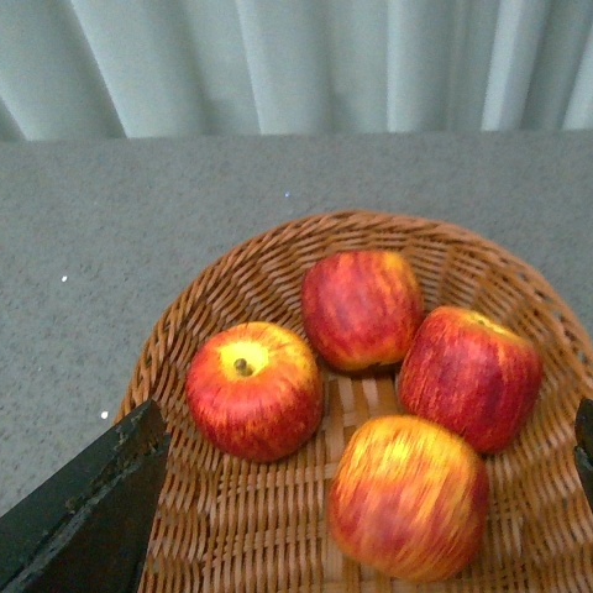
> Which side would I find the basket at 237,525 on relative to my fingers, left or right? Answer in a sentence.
Relative to the gripper, the basket at 237,525 is on the left.
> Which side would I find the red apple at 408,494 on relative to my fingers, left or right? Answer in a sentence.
Relative to the gripper, the red apple at 408,494 is on the right.
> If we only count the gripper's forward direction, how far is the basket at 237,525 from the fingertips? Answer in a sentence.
Only counting the approach direction, the basket at 237,525 is forward of the fingertip plane by 9.2 centimetres.
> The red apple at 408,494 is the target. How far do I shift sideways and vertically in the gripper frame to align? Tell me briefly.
You'd move 2.9 centimetres to the right and 9.8 centimetres down.
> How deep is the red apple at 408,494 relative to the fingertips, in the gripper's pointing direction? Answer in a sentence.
The gripper's remaining advance to be level with the red apple at 408,494 is 5.7 centimetres.
